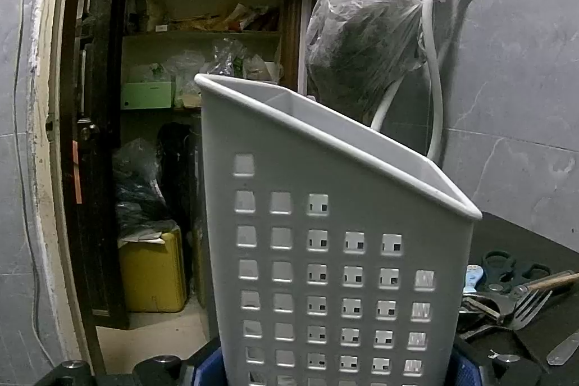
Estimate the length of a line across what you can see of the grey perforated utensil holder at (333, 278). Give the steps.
True size ≈ 6.5 cm
Edge pixels: (214, 272), (466, 252)
Size in pixels = √((466 - 214)² + (272 - 252)²) = 253 px
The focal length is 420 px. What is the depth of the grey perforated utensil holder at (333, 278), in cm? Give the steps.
Distance from the camera = focal length · true size / size in pixels = 420 · 6.5 / 253 = 10.8 cm
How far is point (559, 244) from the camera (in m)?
0.587
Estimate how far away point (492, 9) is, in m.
0.681
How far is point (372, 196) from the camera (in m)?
0.097
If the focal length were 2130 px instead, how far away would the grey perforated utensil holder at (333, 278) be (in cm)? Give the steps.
Distance from the camera = focal length · true size / size in pixels = 2130 · 6.5 / 253 = 54.7 cm
